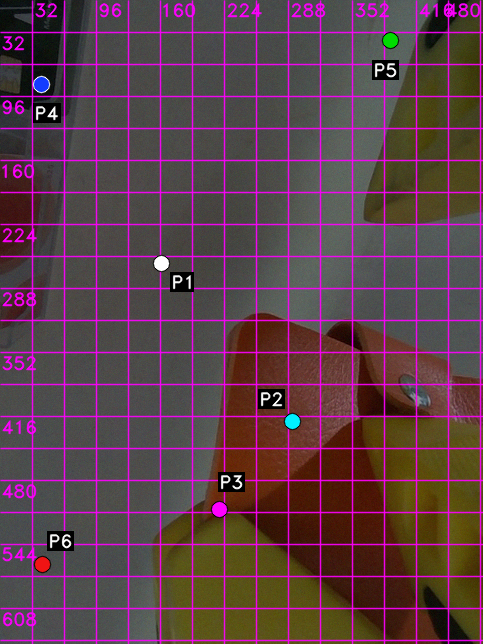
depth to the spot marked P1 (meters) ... 0.207
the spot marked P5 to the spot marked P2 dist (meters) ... 0.170
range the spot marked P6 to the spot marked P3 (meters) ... 0.363
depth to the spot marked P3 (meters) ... 0.070
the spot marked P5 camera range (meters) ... 0.163
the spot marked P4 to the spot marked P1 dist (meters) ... 0.090
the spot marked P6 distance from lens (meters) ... 0.339
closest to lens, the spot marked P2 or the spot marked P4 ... spot marked P2
